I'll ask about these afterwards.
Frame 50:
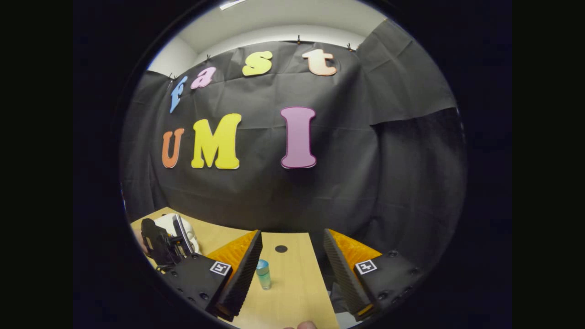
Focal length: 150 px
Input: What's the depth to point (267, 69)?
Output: 67.7 cm
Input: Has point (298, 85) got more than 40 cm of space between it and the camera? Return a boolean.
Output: true
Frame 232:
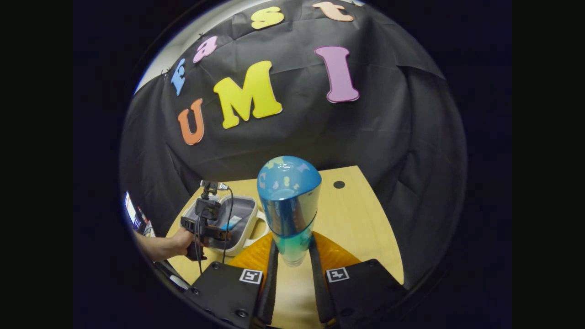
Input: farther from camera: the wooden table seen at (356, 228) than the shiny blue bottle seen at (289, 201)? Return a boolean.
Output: true
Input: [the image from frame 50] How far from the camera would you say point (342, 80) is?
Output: 66.9 cm
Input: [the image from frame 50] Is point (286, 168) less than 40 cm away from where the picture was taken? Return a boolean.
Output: false
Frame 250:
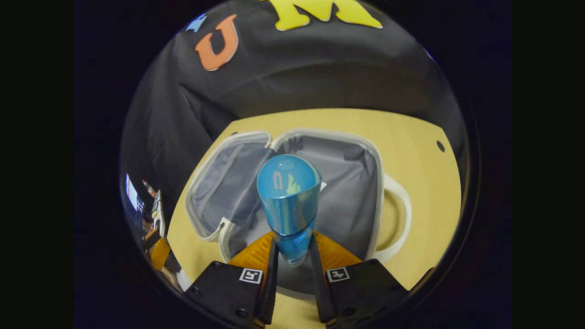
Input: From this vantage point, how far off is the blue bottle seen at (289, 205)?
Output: 6.9 cm
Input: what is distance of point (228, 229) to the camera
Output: 21.0 cm
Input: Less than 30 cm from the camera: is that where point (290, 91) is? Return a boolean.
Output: false
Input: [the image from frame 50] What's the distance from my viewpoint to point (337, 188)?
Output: 71.0 cm
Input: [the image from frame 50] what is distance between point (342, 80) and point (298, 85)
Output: 26.6 cm
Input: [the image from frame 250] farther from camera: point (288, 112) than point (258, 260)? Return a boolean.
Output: true
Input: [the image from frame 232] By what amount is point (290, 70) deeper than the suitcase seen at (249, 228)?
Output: 7.7 cm
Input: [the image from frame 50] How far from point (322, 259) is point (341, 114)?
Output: 99.5 cm
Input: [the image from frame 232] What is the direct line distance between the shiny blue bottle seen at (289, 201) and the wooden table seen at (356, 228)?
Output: 47.8 cm
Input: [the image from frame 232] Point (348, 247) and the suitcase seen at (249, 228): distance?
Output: 34.4 cm
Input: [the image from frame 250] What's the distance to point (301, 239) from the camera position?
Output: 9.3 cm
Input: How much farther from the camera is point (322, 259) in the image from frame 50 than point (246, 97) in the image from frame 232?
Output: 10.9 cm
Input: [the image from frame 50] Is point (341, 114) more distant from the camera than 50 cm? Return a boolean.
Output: true
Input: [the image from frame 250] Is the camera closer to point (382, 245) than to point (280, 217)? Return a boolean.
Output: false
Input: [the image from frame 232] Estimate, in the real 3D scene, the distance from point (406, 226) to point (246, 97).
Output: 148.3 cm
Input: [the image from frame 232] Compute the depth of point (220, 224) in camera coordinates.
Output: 54.2 cm
